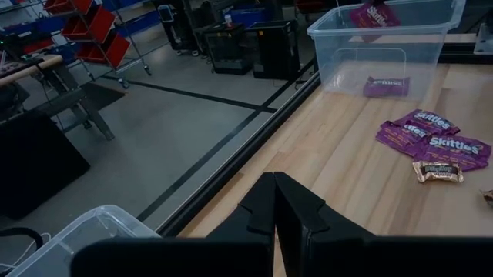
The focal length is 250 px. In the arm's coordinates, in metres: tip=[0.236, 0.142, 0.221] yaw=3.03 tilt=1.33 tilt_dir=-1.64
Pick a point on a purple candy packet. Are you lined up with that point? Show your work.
Purple candy packet: at (425, 119)
Where the gripper would land if lowered straight down: below the picture
Error right in the picture: about 0.261 m
Error up in the picture: about 0.290 m
Picture right, in the arm's axes = (cos(yaw), sin(yaw)) = (cos(3.03), sin(3.03)) = (-0.994, 0.111)
Picture up, in the arm's axes = (-sin(yaw), cos(yaw)) = (-0.111, -0.994)
Move = error right * picture right + error up * picture up = 0.261 * (-0.994, 0.111) + 0.290 * (-0.111, -0.994) = (-0.292, -0.259) m
Target = tip + move = (0.236, 0.142) + (-0.292, -0.259) = (-0.056, -0.117) m
Distance to move = sqrt((-0.292)^2 + (-0.259)^2) = 0.390 m
Lined up (within 0.02 m)? 0.390 >= 0.02, so no
